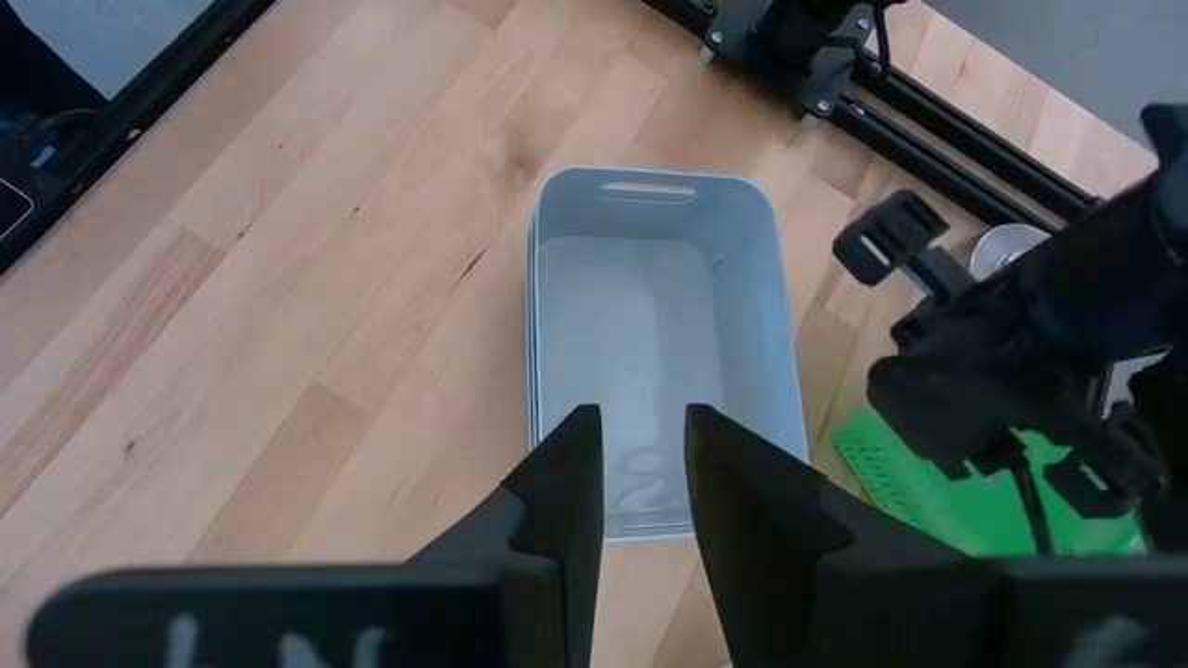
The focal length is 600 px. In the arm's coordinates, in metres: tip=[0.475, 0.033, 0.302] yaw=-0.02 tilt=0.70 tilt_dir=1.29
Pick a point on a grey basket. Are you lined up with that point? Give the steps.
Grey basket: at (661, 353)
Spot straight below the gripper: (514, 500)
Error right in the image: about 0.098 m
Error up in the image: about 0.101 m
Image right, in the arm's axes = (cos(yaw), sin(yaw)) = (cos(-0.02), sin(-0.02)) = (1.000, -0.020)
Image up, in the arm's axes = (-sin(yaw), cos(yaw)) = (0.020, 1.000)
Move = error right * image right + error up * image up = 0.098 * (1.000, -0.020) + 0.101 * (0.020, 1.000) = (0.100, 0.099) m
Target = tip + move = (0.475, 0.033) + (0.100, 0.099) = (0.575, 0.132) m
Distance to move = sqrt(0.100^2 + 0.099^2) = 0.141 m
Lined up (within 0.02 m)? 0.141 >= 0.02, so no
